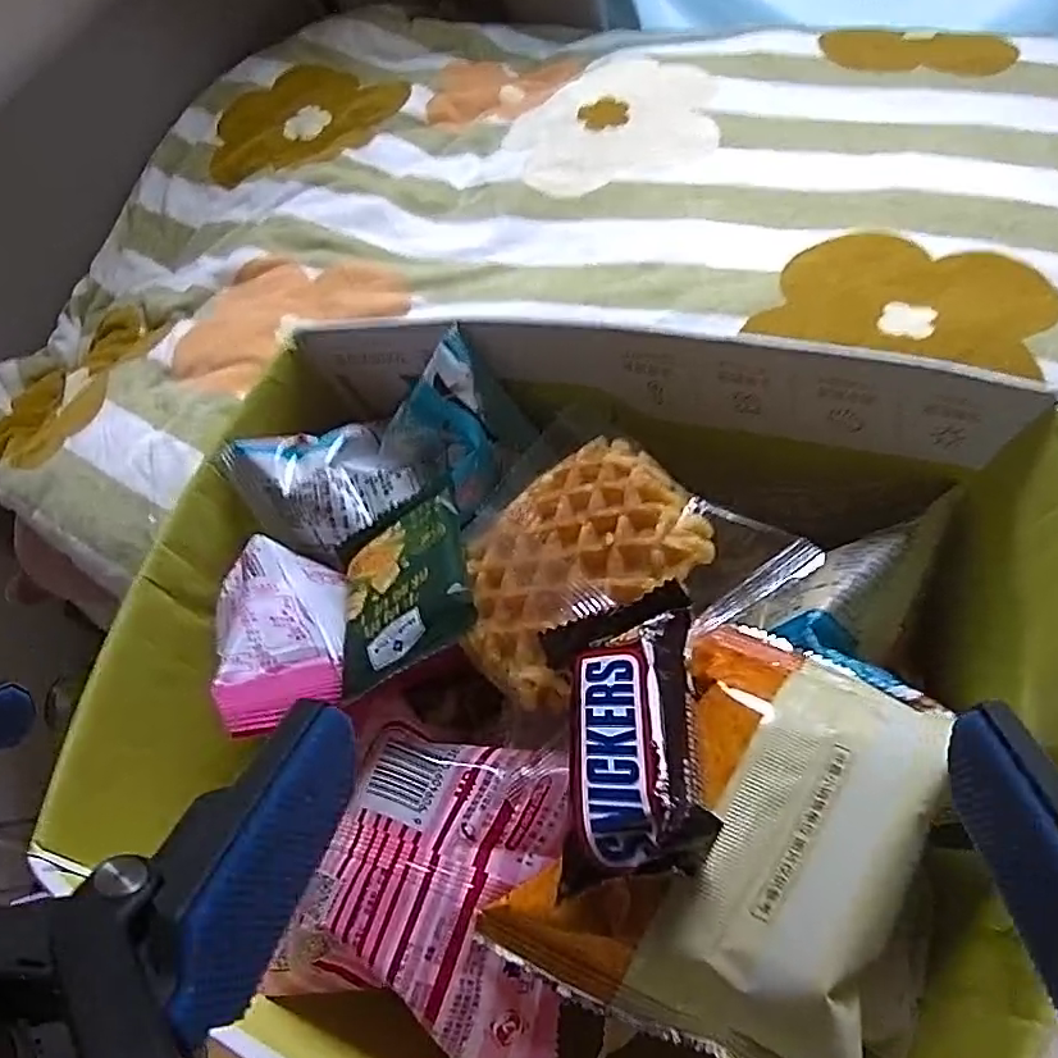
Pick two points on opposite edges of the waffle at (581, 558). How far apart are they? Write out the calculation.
Actual size: about 7.8 cm
Edges: (476, 662), (668, 474)
Size in pixels = sqrt((668 - 476)^2 + (662 - 474)^2) = 269 px
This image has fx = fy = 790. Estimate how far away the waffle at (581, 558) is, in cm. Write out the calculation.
Depth = focal length * actual size / size in pixels = 790 * 7.8 / 269 = 22.9 cm
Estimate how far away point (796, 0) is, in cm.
113.7
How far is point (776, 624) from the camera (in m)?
0.221
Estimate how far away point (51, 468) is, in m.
0.643
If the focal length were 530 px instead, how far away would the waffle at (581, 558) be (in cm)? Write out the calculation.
Depth = focal length * actual size / size in pixels = 530 * 7.8 / 269 = 15.4 cm
